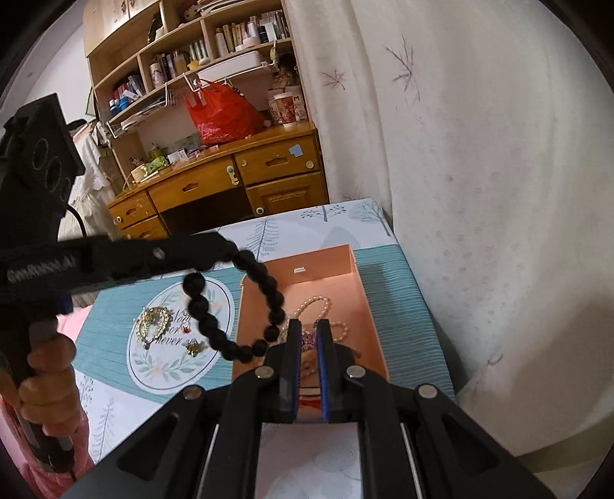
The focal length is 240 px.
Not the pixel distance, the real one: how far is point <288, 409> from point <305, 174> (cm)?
Somewhere around 95.8 centimetres.
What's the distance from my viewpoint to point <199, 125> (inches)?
It's roughly 35.4 inches from the lens.
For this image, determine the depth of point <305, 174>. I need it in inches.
Looks like 36.5 inches.
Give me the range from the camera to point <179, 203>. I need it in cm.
97.7 centimetres, roughly.
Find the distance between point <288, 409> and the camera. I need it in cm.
Estimated at 6.6 centimetres.
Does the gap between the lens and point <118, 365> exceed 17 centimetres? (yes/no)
Yes.
